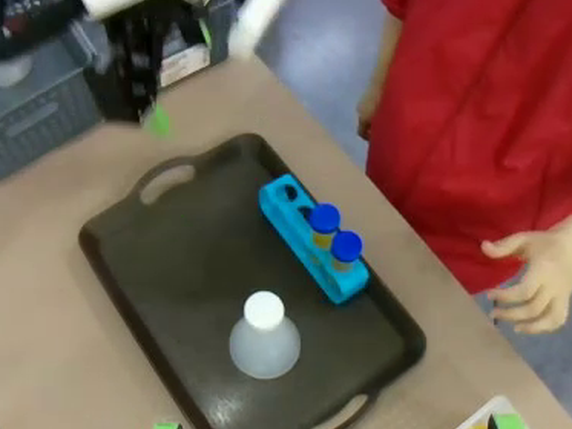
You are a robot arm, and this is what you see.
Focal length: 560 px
What distance is there between the surface at (424, 428) and the surface at (126, 225) in millimeters? Just the number.
460
What's the straight distance from the surface at (525, 380) over to the surface at (39, 319) in millimeters? Just the number.
629
How much is the distance from the surface at (293, 253) to the surface at (483, 120) in millimeters? Just the number.
289
Is the surface at (483, 120) more distant from the camera than 400mm?
Yes.
So how far away from us is the surface at (39, 319) in this picture in millimeters? Just the number.
664
The surface at (126, 225) is how far from the camera in millimeters? Just the number.
726
